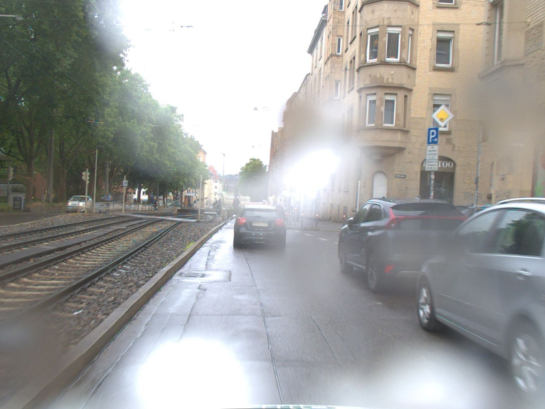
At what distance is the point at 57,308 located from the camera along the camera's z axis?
24.6 ft

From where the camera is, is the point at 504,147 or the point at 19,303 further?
the point at 504,147

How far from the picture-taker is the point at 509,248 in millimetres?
5258

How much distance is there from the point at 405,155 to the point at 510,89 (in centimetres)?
1688

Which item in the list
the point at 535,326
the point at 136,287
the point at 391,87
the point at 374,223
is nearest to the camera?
the point at 535,326

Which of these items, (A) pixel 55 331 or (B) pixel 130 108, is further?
(B) pixel 130 108

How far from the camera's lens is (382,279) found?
9.40 m

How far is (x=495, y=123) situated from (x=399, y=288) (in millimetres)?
6712

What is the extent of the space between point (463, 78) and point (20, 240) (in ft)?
79.9

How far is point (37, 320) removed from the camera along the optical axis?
6.69 m

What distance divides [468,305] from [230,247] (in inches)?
488

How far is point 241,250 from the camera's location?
56.6ft

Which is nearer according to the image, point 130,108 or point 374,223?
point 374,223

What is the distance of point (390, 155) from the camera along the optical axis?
31509 millimetres

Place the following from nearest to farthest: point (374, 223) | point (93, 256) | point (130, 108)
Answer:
point (374, 223)
point (93, 256)
point (130, 108)

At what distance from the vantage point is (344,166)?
1588 inches

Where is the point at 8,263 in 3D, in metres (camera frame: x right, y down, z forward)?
(-5.54, 1.18, 11.45)

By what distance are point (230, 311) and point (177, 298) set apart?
4.29 ft

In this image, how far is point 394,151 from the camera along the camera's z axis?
31.0 m

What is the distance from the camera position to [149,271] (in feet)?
37.0

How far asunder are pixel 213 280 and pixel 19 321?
15.7ft

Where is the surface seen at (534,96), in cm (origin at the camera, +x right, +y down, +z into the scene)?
(643, -251, 1359)

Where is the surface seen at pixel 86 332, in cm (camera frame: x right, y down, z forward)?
(-202, 132, 594)
